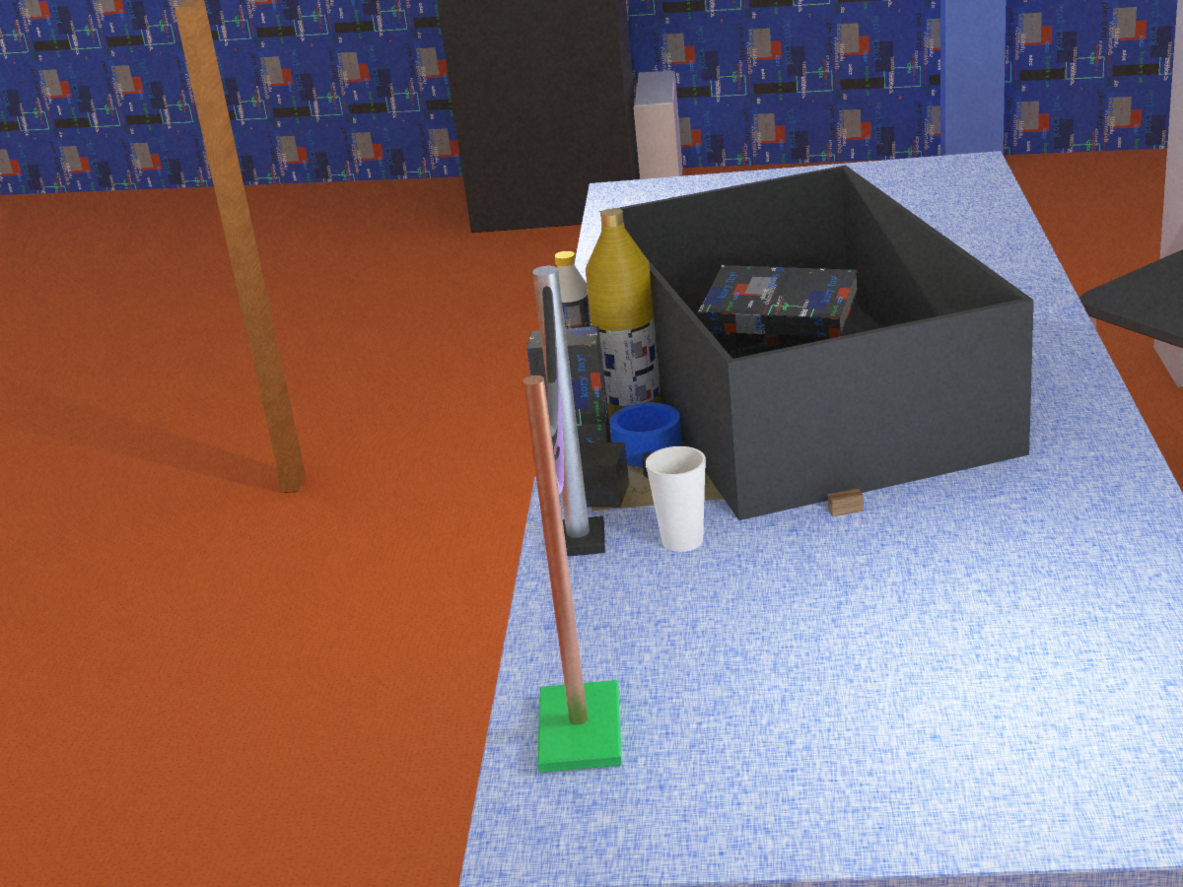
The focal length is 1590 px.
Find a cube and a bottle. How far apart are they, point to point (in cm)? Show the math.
Cube: pixel (604, 473), depth ≈ 204.8 cm
Bottle: pixel (623, 315), depth ≈ 217.2 cm
Gap across the image ≈ 21.4 cm
Depth gap = 217.2 − 204.8 = 12.4 cm
Straight-line distance = √(gap across the image² + depth gap²) = √(21.4² + 12.4²) = 24.7 cm
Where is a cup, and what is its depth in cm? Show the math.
Position in the image: (678, 496)
Edge pixels: (675, 446), (675, 551)
Apparent size = 551 − 446 = 105 px
True size ≈ 12.8 cm
Distance from the camera = focal length × true size ÷ apparent size = 1590 × 12.8 ÷ 105 = 193.8 cm
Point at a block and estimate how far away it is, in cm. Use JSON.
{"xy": [845, 503], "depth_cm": 198.8}
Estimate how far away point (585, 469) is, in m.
2.052
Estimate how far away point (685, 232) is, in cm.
246.8
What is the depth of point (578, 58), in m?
4.729
